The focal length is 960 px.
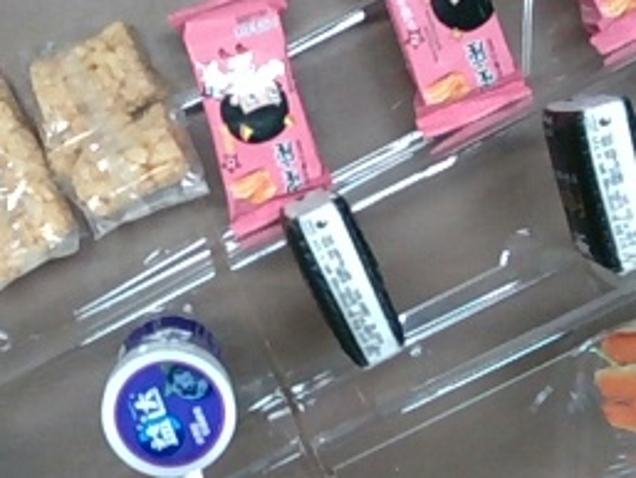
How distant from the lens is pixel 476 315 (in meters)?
0.564

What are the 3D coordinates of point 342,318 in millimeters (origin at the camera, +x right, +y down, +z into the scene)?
(10, 35, 417)

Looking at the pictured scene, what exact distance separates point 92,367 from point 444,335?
206 mm

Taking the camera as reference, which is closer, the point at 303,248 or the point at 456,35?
the point at 303,248

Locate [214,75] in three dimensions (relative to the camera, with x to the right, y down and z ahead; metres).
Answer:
(-0.052, -0.080, 0.472)

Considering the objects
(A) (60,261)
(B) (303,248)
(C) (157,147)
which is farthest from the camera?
(A) (60,261)

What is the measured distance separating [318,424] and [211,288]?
4.09 inches

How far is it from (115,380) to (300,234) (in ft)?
0.327

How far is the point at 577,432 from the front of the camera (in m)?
0.574

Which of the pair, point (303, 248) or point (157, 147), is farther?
point (157, 147)

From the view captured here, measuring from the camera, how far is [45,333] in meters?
0.542

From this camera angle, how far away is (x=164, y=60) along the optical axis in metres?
0.532

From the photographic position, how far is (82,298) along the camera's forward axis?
0.543 m

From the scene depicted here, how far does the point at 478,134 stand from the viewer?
0.529m

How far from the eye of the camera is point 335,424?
56.7 centimetres

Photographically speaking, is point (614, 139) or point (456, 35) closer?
point (614, 139)

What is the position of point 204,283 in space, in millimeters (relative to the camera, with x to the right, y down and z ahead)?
(-67, 26, 549)

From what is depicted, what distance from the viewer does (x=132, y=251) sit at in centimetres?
54.3

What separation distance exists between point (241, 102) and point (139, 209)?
0.075 m

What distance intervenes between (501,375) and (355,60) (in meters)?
0.200

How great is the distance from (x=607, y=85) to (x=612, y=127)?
0.148 meters

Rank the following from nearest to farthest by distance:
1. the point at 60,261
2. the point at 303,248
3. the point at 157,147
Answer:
the point at 303,248
the point at 157,147
the point at 60,261

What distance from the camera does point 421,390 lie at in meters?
0.562
